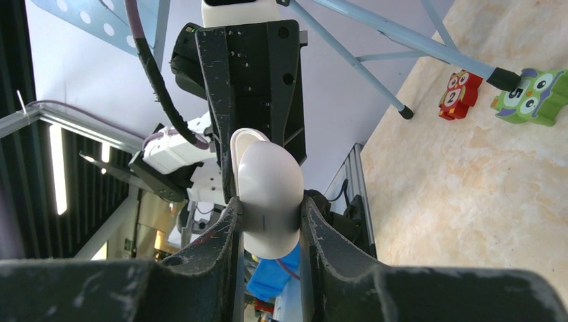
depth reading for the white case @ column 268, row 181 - 0.12 m.
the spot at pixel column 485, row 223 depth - 0.30 m.
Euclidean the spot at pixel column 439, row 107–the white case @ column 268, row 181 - 0.44 m.
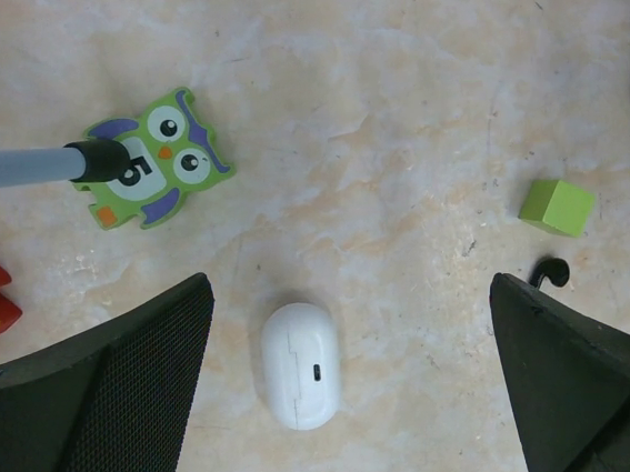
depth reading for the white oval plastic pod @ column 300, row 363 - 0.25 m.
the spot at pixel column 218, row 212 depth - 0.26 m.
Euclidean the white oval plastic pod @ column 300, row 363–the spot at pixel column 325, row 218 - 0.08 m.
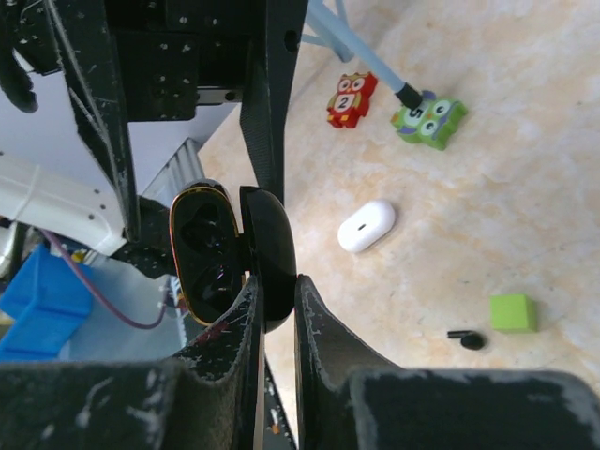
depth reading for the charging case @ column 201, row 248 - 0.15 m.
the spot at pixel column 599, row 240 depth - 0.30 m.
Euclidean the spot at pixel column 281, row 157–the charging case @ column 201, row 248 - 0.06 m.
